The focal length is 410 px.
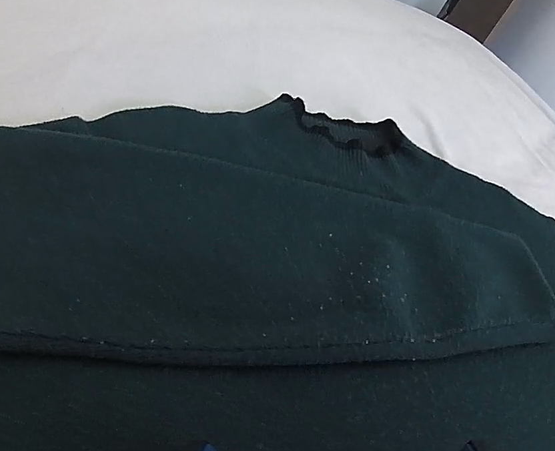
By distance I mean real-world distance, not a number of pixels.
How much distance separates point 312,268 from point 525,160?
0.395 meters

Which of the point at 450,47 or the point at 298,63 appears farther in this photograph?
the point at 450,47

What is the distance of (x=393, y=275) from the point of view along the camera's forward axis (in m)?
0.205

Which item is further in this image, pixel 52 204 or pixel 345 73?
pixel 345 73

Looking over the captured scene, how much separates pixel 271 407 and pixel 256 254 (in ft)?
0.244

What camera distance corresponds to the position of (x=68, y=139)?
0.215m

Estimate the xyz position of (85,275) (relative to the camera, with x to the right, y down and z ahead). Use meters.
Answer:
(-0.081, 0.016, 0.158)

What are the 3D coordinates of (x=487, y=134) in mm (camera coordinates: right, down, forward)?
(249, -126, 449)

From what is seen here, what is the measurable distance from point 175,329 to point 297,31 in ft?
1.545

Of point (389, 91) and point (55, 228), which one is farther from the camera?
point (389, 91)

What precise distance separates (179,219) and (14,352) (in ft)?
0.316

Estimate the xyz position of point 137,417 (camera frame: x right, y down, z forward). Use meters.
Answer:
(-0.050, 0.062, 0.123)

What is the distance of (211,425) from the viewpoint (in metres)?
0.127

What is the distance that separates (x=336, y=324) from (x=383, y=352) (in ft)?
0.080

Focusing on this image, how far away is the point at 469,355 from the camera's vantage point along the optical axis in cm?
18.0

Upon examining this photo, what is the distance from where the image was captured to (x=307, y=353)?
158 mm

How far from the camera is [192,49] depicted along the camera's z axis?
37.2cm

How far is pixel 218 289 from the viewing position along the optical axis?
0.170 m

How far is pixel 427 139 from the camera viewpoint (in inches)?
14.37

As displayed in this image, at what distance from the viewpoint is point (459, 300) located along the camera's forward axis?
0.205 m

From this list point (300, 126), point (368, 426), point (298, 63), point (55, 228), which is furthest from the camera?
point (298, 63)

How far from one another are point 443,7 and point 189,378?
3.961m

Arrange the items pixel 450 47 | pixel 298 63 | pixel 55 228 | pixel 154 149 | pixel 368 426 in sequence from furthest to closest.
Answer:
pixel 450 47 > pixel 298 63 > pixel 154 149 > pixel 55 228 > pixel 368 426
